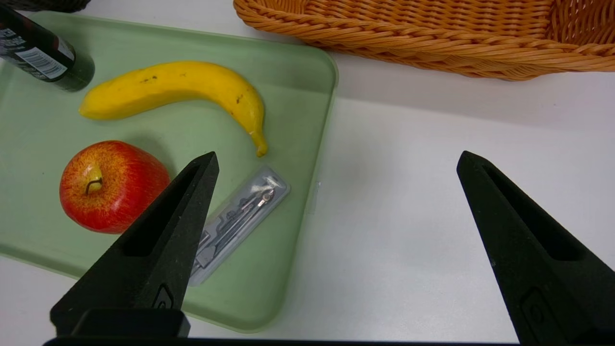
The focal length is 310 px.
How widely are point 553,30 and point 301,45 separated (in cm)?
22.5

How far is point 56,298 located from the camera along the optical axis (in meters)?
0.30

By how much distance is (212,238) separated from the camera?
27.9 cm

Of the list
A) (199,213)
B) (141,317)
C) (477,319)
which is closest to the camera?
(141,317)

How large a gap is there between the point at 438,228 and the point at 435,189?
0.04 meters

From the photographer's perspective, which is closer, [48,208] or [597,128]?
[597,128]

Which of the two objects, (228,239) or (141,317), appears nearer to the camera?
(141,317)

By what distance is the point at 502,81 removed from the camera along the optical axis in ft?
0.94

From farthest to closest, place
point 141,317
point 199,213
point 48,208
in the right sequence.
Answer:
point 48,208 > point 199,213 > point 141,317

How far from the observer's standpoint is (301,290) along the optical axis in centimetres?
27.4

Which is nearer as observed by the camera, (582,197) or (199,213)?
(199,213)

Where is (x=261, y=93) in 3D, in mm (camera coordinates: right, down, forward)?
(-49, -82, 316)

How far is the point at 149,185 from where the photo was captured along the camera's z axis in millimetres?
258

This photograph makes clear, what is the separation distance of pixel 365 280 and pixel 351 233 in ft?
0.14

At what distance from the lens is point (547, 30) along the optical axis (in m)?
0.28

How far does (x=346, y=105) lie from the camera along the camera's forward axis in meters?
0.30

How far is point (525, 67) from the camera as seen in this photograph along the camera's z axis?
0.23m

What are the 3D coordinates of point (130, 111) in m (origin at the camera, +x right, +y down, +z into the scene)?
(-0.182, -0.064, 0.314)

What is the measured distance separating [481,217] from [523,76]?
0.725 ft

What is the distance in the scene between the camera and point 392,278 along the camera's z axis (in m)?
0.27

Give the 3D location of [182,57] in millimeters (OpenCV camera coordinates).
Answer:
(-138, -127, 337)

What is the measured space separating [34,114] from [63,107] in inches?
1.44

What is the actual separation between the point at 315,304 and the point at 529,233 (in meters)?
0.22
